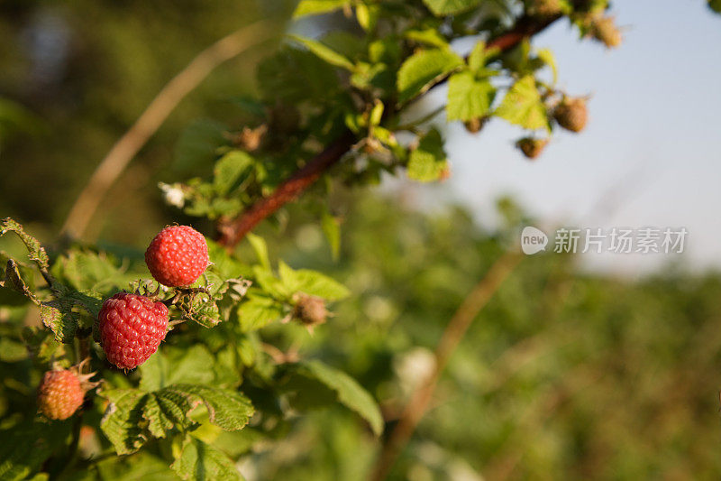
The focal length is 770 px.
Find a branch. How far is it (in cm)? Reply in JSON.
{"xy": [337, 153], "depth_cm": 27.5}
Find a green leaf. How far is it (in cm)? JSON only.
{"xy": [167, 412], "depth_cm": 21.1}
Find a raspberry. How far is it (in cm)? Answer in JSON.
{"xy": [132, 328], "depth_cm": 18.4}
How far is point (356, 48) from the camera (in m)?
0.280
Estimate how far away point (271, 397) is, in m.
0.274
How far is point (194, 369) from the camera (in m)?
0.243
